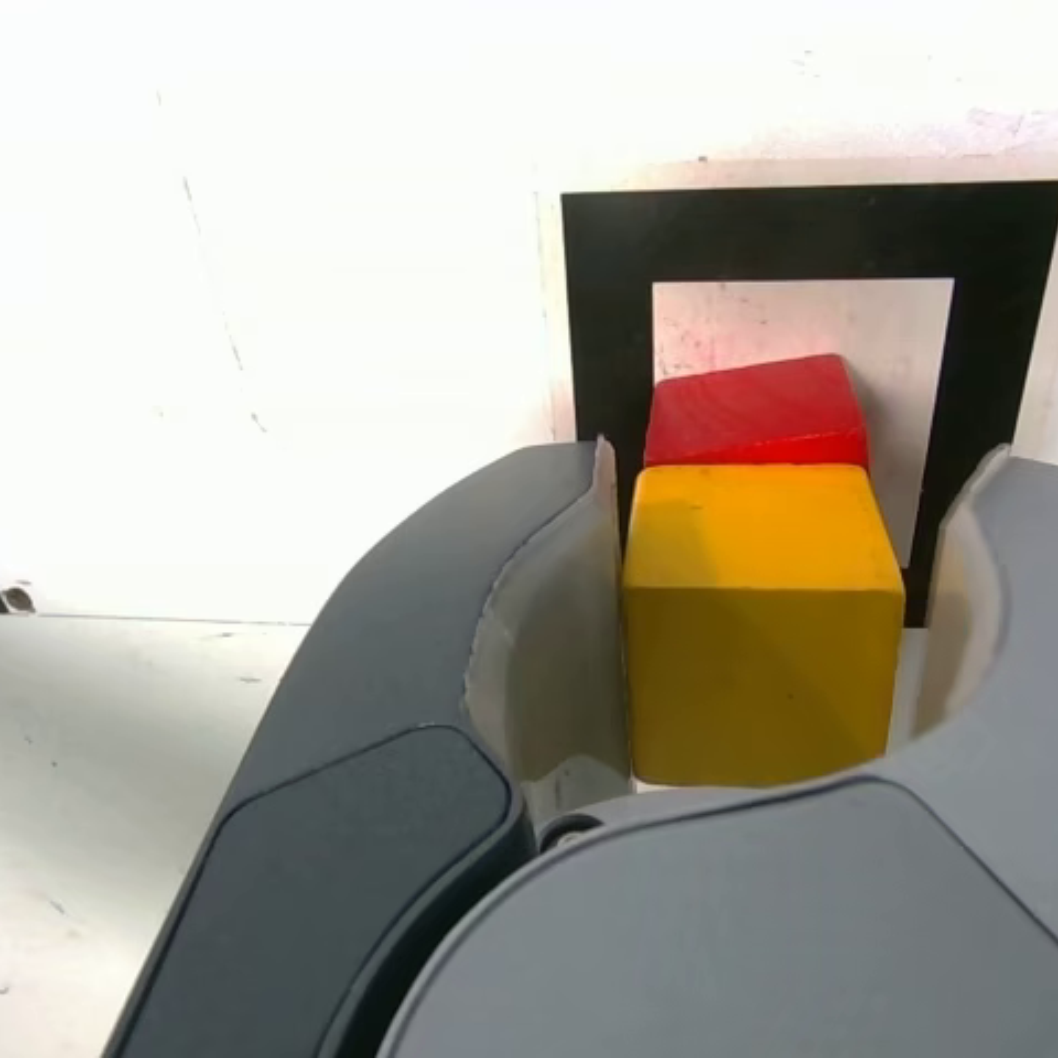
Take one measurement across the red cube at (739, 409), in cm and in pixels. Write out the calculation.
Actual span: about 4.1 cm
Endpoints: (651, 409), (863, 411)
Apparent span = sqrt((863 - 651)^2 + (411 - 409)^2) = 212 px
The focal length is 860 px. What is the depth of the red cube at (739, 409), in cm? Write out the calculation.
Depth = focal length * actual span / apparent span = 860 * 4.1 / 212 = 16.6 cm
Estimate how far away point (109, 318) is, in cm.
19.6
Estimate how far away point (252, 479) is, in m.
0.215
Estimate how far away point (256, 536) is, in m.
0.224
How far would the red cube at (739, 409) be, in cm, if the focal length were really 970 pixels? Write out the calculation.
Depth = focal length * actual span / apparent span = 970 * 4.1 / 212 = 18.8 cm
